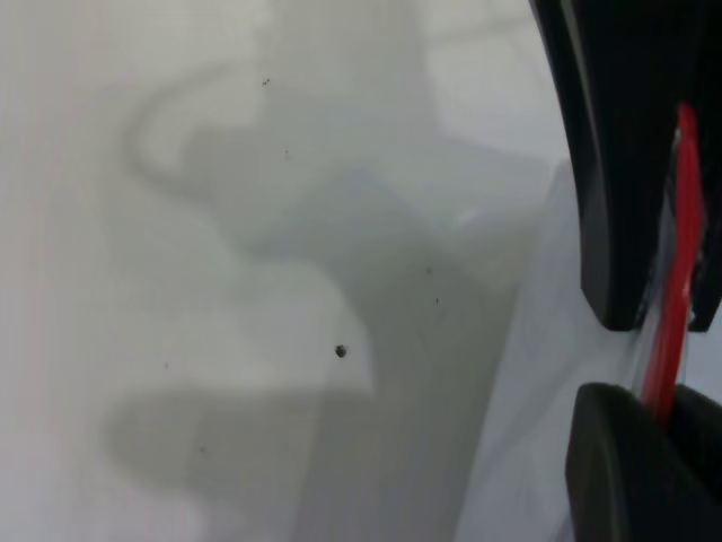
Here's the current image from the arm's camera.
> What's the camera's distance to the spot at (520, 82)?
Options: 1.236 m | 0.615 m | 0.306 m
0.306 m
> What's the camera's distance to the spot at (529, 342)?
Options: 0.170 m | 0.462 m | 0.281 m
0.281 m
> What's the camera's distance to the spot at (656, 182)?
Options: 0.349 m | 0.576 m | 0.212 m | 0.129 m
0.129 m
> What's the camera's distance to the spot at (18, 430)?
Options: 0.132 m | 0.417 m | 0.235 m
0.235 m
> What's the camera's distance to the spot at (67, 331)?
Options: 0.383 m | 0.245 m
0.245 m
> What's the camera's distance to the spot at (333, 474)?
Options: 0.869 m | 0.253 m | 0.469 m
0.253 m
